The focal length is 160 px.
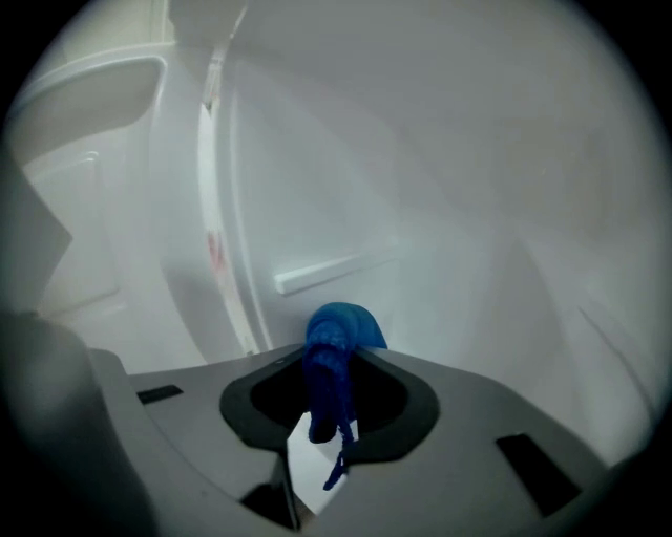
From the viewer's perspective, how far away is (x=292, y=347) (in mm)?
94

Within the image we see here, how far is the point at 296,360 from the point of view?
0.078m

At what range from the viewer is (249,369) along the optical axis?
63 mm

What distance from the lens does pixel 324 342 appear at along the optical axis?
0.283 ft

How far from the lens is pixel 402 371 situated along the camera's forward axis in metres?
0.064

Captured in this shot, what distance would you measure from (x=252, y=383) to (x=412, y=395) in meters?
0.064

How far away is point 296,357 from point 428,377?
0.227 feet

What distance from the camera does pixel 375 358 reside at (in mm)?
80

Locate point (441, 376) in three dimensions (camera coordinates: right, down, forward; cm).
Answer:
(4.9, 5.1, 5.6)

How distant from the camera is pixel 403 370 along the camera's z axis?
0.214 ft

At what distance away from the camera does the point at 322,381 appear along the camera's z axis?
8.0 cm

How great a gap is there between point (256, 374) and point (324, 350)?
0.128ft

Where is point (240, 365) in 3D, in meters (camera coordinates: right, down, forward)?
(-0.047, 0.050, 0.064)

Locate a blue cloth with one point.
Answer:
[339, 329]
